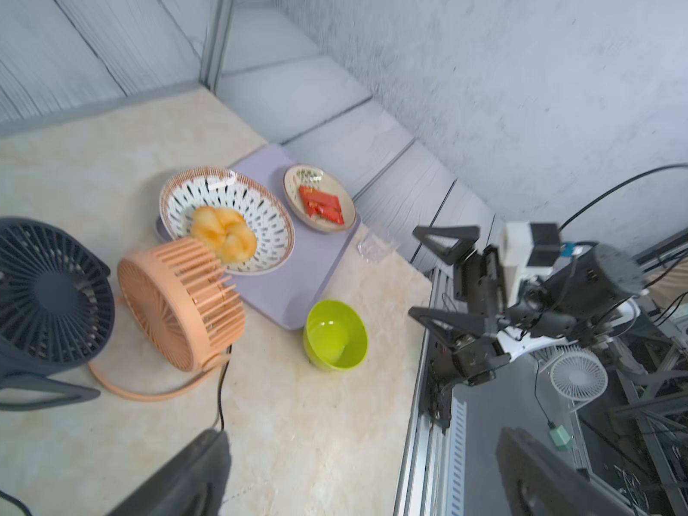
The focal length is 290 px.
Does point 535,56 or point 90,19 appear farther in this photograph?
point 535,56

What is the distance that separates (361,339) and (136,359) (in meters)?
0.301

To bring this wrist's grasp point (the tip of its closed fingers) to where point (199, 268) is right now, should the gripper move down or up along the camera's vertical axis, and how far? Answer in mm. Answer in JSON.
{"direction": "up", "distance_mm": 45}

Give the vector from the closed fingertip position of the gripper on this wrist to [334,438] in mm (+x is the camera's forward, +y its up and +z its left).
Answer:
(310, -188, 16)

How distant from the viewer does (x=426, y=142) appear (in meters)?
0.641

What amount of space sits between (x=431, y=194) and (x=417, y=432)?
47.7 cm

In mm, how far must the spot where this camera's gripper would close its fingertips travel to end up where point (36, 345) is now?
292

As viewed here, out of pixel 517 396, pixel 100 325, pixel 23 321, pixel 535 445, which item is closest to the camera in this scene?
pixel 535 445

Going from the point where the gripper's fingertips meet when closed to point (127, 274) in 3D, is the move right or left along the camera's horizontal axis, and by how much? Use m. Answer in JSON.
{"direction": "left", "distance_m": 0.214}

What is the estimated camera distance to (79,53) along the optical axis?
0.435m

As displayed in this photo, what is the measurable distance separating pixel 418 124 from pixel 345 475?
24.42 inches

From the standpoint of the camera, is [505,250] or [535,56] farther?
[535,56]

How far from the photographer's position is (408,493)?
41.3cm

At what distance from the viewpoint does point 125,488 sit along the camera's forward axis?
0.899ft

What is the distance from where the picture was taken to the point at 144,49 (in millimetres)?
514

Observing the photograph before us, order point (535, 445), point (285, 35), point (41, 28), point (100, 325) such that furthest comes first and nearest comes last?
point (285, 35), point (41, 28), point (100, 325), point (535, 445)

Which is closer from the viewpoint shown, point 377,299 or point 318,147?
point 377,299

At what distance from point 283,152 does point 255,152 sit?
0.233 feet

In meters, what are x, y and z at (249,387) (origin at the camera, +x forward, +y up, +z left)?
(0.381, -0.162, 0.125)

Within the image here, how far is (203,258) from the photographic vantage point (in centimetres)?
29.3

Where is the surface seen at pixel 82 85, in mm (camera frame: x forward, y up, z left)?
(459, 241, 392)

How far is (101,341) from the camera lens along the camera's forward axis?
286mm

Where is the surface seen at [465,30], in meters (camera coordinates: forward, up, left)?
(0.523, 0.378, -0.217)

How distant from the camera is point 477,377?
1.580 ft

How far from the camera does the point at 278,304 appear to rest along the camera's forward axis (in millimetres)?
467

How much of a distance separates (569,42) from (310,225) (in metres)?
0.545

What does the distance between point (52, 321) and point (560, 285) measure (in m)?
0.486
